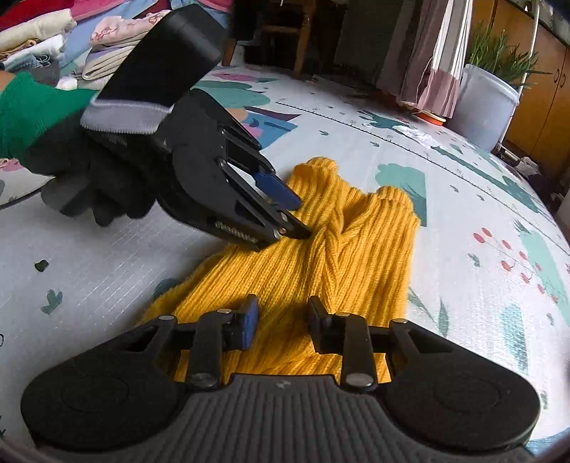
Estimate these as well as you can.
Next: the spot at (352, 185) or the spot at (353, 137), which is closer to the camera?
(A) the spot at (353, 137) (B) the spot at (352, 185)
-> B
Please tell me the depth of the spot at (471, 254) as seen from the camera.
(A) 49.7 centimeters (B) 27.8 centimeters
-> B
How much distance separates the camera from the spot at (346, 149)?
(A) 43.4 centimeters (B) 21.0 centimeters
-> A
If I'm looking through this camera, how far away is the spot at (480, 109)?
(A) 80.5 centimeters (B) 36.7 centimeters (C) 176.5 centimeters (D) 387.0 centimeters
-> A
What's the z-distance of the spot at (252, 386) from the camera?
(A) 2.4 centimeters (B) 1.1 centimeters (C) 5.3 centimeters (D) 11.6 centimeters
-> C
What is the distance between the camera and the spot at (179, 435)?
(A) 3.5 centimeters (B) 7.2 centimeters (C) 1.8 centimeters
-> A
